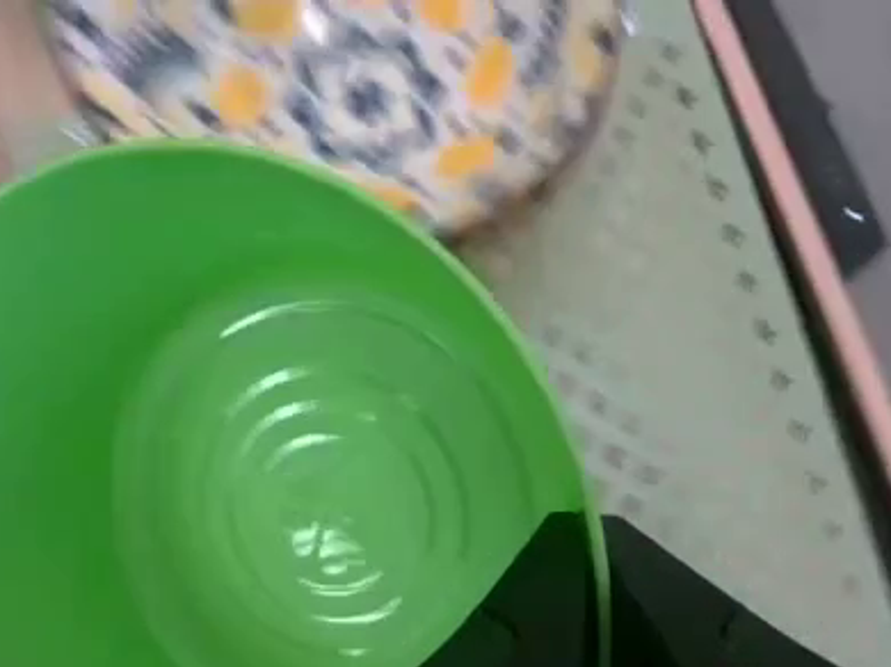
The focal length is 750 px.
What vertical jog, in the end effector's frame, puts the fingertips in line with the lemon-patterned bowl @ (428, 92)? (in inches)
up: 2.7

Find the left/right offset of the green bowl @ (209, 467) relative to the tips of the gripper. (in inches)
left: 2.7

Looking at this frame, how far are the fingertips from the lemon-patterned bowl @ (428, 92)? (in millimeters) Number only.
151

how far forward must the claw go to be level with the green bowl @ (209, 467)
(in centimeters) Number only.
3.3

